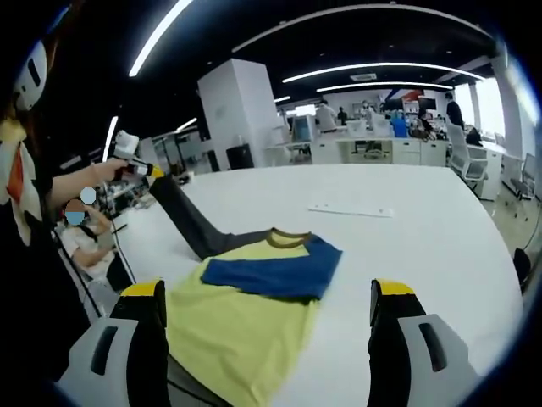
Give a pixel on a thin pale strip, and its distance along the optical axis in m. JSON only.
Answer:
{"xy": [351, 209], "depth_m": 0.553}

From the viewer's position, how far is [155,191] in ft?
1.546

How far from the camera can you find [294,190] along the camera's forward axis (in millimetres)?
825

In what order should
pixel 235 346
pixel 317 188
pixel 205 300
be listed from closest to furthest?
pixel 235 346
pixel 205 300
pixel 317 188

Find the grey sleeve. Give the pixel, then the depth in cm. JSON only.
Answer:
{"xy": [190, 220], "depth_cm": 48.7}

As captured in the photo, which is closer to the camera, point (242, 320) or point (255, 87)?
point (242, 320)

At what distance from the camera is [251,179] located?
3.873 ft

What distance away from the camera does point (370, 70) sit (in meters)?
3.773

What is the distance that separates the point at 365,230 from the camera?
44.1 cm

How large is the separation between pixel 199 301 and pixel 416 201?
72.9 cm

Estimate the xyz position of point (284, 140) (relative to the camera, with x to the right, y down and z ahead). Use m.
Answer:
(0.264, -1.009, 2.720)

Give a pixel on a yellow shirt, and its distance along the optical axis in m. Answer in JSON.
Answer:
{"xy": [241, 318], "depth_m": 0.285}

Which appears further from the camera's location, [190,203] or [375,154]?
[375,154]

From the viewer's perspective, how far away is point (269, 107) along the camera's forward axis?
321.1 cm

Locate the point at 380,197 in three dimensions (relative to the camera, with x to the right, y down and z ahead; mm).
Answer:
(420, -22, 572)

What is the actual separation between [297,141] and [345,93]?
453.2 centimetres

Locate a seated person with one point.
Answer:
[80,233]

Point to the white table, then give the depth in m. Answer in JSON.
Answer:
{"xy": [406, 237], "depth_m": 0.355}

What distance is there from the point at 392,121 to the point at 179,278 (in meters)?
2.644

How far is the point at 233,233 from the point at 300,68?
5142 millimetres

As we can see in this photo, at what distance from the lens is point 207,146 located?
372.5 cm

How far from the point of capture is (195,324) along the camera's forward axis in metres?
0.280
